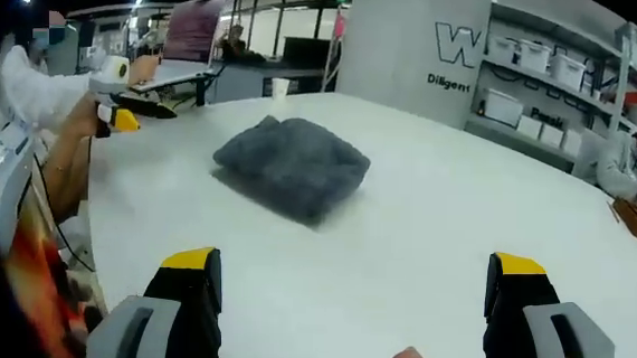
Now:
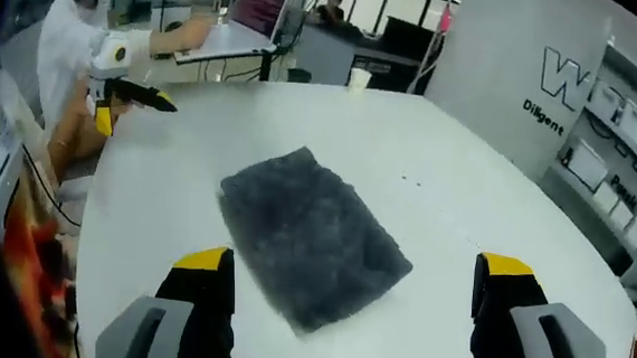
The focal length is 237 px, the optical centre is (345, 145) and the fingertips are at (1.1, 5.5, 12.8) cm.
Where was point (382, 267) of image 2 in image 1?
[351, 162]
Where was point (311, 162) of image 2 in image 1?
[276, 122]
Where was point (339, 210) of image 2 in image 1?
[311, 133]
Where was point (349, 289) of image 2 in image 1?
[334, 180]
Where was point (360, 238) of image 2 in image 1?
[329, 146]
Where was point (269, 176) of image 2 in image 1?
[253, 135]
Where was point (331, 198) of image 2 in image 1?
[304, 128]
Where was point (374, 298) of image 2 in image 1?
[353, 187]
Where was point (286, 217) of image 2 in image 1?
[277, 148]
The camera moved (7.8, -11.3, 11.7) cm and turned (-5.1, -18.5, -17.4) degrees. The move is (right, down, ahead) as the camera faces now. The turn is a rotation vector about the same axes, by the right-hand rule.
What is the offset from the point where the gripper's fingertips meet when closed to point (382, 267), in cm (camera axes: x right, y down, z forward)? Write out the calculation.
Match in image 1: (351, 162)
Lens distortion: too large to triangulate
Depth ≈ 22.0 cm
Right of the camera ≈ 3.9 cm
Down from the camera ≈ 12.7 cm
From the fingertips = (right, down, depth) - fingertips = (3.9, 12.7, 22.0) - (1.1, 5.5, 12.8) = (2.8, 7.2, 9.2) cm
Between the fingers? no
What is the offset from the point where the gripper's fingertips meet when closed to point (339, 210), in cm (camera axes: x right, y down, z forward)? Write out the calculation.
Match in image 1: (311, 133)
Lens distortion: small
With the camera's turn undone = (311, 133) rotated by (5.1, 18.5, 17.4) degrees = (396, 114)
Shift in y = 114 - 210 = -96 px
Pixels from centre = 114 - 145 = -31 px
Depth = (focal length * move down - pixels from centre * move ahead) / shift = (237 * (-11.3) - (-31) * 11.7) / (-96) = (-2678.1 - (-362.7)) / (-96) = -2315.4 / (-96) = 24.1 cm
Right of the camera ≈ -0.6 cm
Down from the camera ≈ 6.9 cm
From the fingertips = (right, down, depth) - fingertips = (-0.6, 6.9, 24.1) - (1.1, 5.5, 12.8) = (-1.7, 1.4, 11.3) cm
Between the fingers? no
